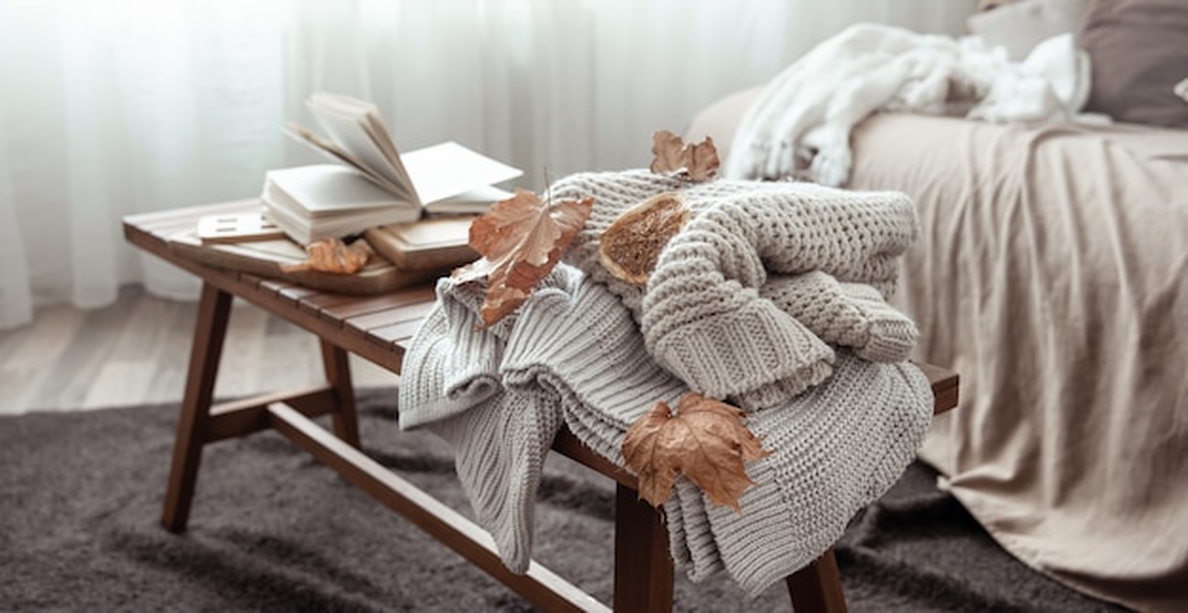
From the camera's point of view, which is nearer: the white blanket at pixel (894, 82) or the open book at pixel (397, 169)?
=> That's the open book.
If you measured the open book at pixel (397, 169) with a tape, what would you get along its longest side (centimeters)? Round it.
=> Approximately 29 cm.
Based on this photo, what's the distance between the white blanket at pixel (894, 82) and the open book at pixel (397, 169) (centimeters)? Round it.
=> They're about 103 cm apart.
